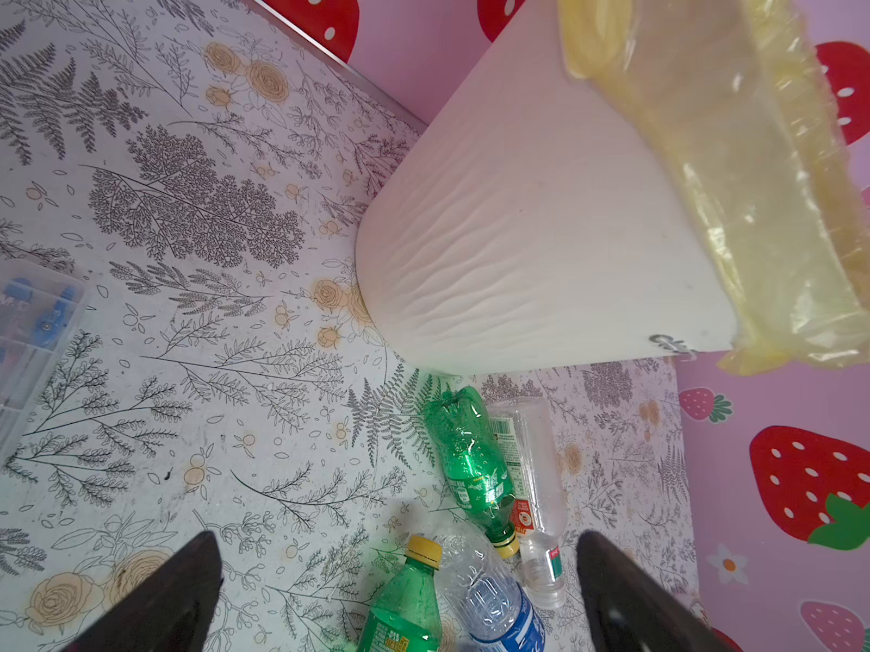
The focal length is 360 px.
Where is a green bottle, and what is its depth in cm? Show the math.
Position in the image: (455, 415)
Endpoints: (449, 485), (505, 464)
Span in pixels = sqrt((505 - 449)^2 + (485 - 464)^2) = 60 px
Real span ≈ 5.7 cm
Depth = focal length * real span / span in pixels = 360 * 5.7 / 60 = 34.2 cm
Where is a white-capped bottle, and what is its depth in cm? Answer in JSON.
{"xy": [520, 419], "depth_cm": 38.0}
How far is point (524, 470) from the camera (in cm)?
37.7
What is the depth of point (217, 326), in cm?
29.1
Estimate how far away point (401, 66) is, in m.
0.437
